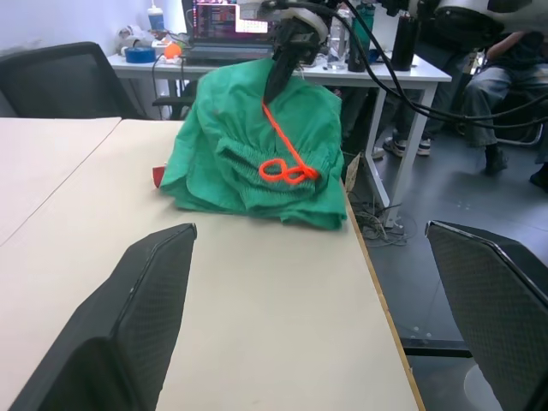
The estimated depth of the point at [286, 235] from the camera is 38 cm.
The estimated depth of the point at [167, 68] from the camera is 125 cm.
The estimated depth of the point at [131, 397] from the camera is 6 cm.
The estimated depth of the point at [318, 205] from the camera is 39 cm.
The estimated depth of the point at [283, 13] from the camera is 41 cm.
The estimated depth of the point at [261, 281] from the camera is 33 cm.
